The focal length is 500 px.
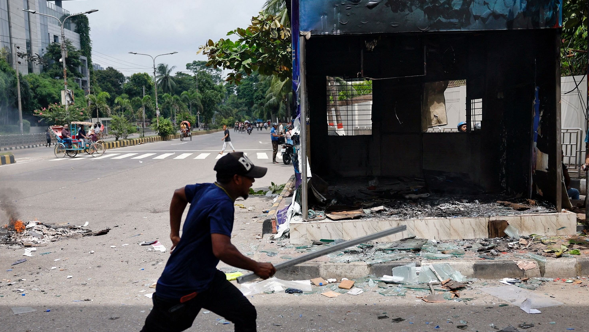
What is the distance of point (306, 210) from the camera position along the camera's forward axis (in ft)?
20.6

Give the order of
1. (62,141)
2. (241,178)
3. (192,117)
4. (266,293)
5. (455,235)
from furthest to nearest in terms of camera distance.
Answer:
(192,117) > (62,141) > (455,235) > (266,293) > (241,178)

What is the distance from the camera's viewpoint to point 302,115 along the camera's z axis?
6.22m

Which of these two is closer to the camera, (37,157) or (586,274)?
(586,274)

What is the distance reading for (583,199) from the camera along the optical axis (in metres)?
8.88

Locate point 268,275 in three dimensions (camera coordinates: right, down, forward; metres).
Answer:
(-0.13, 0.56, 2.55)

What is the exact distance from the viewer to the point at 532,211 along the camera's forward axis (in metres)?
6.53

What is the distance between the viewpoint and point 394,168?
35.4 ft

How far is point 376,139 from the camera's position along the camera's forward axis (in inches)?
421

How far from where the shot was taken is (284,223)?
21.4ft

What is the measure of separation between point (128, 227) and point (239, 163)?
18.5 ft

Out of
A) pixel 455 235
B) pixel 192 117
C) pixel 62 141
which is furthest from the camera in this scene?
pixel 192 117

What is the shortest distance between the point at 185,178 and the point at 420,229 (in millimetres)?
8697

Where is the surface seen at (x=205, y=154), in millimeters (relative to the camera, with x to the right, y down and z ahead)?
(-4072, -512, 22573)

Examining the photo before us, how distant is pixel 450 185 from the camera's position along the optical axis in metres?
9.32

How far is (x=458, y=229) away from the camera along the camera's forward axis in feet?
20.2

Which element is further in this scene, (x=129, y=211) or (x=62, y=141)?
(x=62, y=141)

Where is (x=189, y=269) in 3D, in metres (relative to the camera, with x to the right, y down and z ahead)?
(-0.54, 0.53, 2.53)

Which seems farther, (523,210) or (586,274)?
(523,210)

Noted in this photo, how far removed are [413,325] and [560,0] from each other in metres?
4.67

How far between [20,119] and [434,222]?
39.0 m

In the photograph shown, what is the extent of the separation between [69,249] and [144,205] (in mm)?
3146

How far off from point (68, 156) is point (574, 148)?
65.2ft
